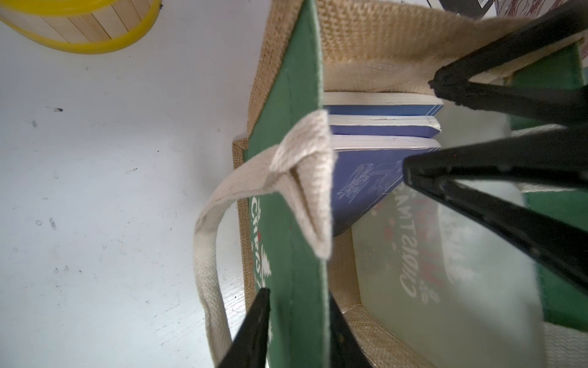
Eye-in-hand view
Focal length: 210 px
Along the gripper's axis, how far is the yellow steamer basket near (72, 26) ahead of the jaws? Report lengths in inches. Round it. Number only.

6

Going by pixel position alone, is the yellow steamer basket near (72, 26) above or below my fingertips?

above

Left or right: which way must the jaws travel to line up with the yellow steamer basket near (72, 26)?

left

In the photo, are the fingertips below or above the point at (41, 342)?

above

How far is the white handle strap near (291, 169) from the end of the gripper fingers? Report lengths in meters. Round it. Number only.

0.06

